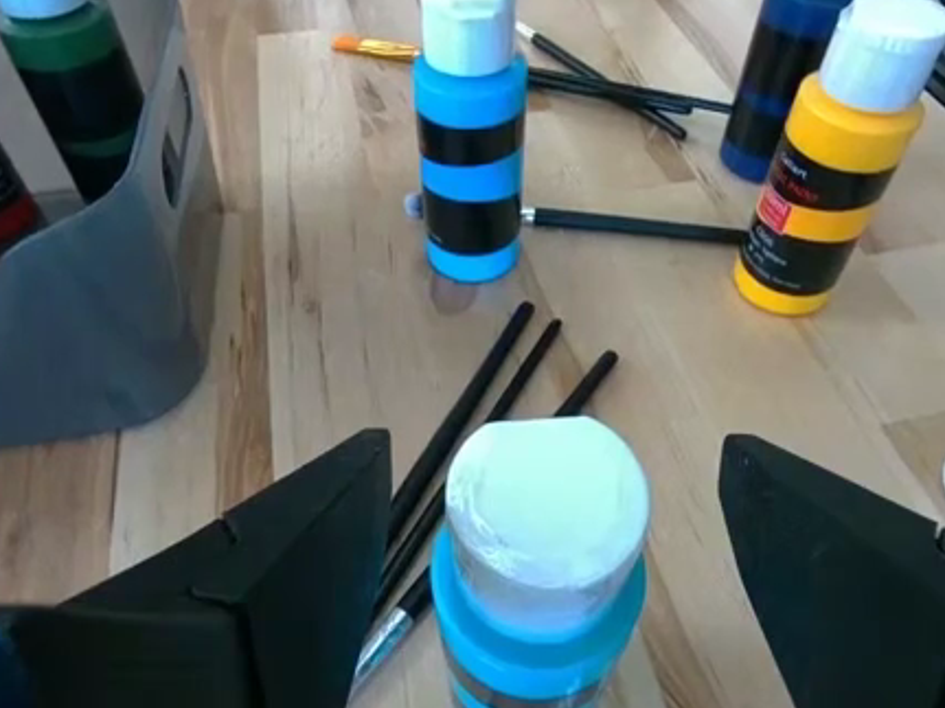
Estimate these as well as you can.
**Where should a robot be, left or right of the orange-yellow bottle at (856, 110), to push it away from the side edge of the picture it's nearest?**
Right

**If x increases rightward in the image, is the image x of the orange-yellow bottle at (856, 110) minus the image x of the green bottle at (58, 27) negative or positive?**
Positive

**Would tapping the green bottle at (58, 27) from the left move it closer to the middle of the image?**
Yes

